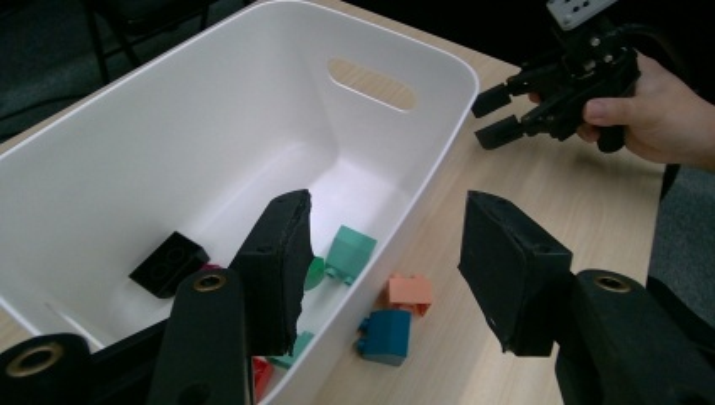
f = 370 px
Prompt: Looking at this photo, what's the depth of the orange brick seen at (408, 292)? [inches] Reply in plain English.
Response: The depth of the orange brick seen at (408, 292) is 10.8 inches.

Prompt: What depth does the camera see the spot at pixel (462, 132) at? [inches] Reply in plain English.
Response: Looking through the camera, the spot at pixel (462, 132) is about 16.7 inches away.

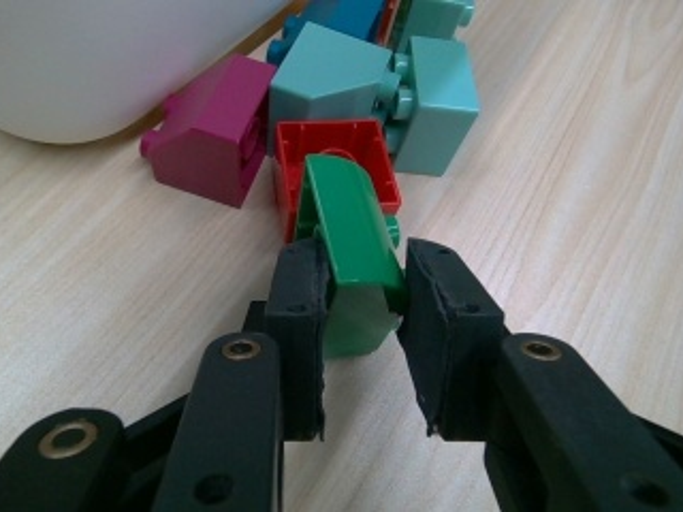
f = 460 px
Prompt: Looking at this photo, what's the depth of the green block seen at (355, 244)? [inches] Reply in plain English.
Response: The depth of the green block seen at (355, 244) is 3.7 inches.

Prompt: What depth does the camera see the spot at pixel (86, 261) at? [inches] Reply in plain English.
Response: Looking through the camera, the spot at pixel (86, 261) is about 5.1 inches away.

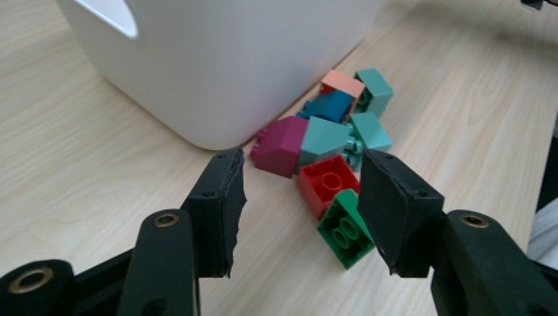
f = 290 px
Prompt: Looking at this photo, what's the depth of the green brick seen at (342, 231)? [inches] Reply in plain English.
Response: The depth of the green brick seen at (342, 231) is 6.5 inches.

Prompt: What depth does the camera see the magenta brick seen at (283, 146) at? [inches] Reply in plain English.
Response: Looking through the camera, the magenta brick seen at (283, 146) is about 7.3 inches away.

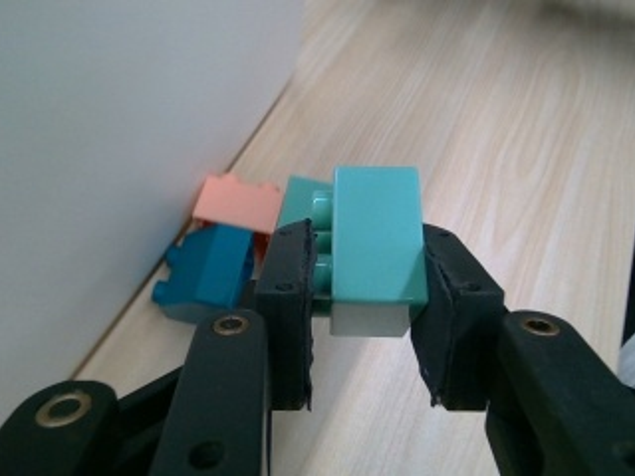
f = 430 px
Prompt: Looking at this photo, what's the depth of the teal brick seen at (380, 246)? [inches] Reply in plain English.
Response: The depth of the teal brick seen at (380, 246) is 3.7 inches.

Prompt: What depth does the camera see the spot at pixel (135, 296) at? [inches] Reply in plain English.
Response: Looking through the camera, the spot at pixel (135, 296) is about 7.0 inches away.

